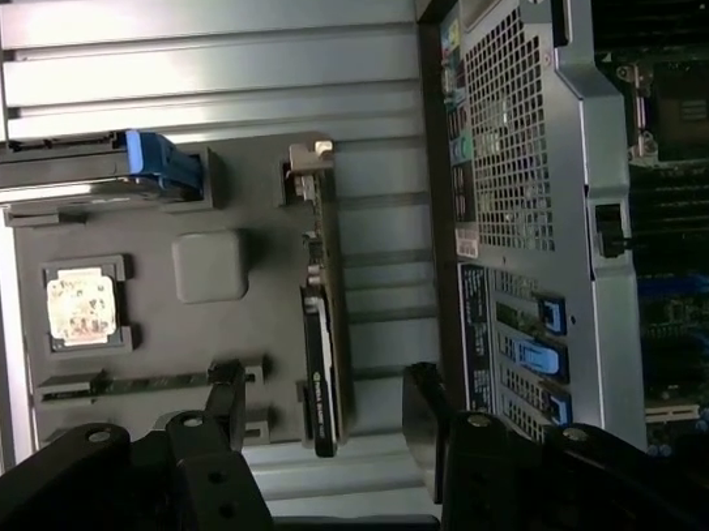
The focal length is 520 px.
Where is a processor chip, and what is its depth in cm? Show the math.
Location: (80, 296)
Edges: (78, 269), (84, 345)
Span in the image = √((84 − 78)² + (345 − 269)²) = 76 px
Real span ≈ 4.9 cm
Distance = focal length × real span / span in the image = 520 × 4.9 / 76 = 33.5 cm
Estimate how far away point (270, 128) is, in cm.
35.4
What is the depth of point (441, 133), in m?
0.339
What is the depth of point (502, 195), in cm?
26.9
